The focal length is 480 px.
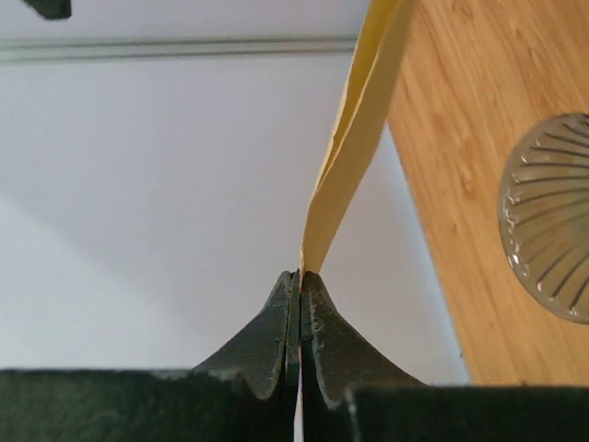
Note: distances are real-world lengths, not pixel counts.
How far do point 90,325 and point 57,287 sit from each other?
7.4cm

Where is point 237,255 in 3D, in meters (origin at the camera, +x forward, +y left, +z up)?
(0.751, 0.089, -0.054)

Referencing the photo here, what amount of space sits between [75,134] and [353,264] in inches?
19.92

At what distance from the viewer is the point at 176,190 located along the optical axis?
77.9cm

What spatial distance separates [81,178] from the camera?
0.76 meters

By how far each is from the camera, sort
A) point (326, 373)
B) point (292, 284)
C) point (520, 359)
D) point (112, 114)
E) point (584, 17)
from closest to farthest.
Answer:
point (326, 373)
point (292, 284)
point (584, 17)
point (520, 359)
point (112, 114)

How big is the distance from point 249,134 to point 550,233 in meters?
0.63

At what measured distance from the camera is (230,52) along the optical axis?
90.6cm

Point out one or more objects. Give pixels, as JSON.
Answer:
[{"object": "coffee filter", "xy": [359, 125]}]

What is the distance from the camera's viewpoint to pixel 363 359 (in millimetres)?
83

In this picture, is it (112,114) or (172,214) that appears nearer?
(172,214)

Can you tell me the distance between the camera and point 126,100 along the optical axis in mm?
834

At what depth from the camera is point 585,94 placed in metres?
0.45

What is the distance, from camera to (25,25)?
31.01 inches

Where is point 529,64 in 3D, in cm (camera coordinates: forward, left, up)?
(51.9, -26.0, 17.4)

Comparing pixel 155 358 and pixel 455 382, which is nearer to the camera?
pixel 155 358

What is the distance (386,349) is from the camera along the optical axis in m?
0.72

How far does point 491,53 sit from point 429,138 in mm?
183
